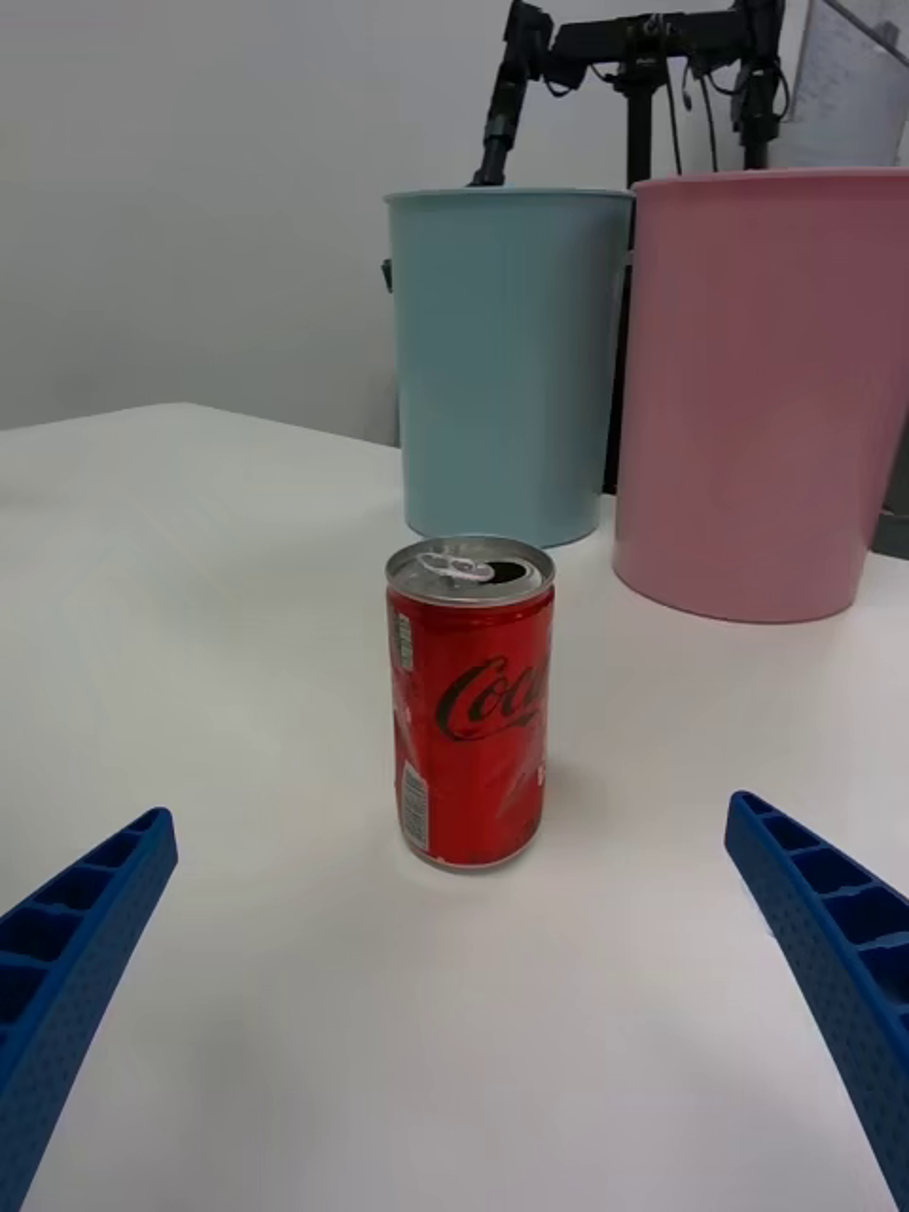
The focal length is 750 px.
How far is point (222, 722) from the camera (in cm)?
33.5
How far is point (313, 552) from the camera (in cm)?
51.9
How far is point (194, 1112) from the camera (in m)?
0.182
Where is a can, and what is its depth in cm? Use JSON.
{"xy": [468, 646], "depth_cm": 21.3}
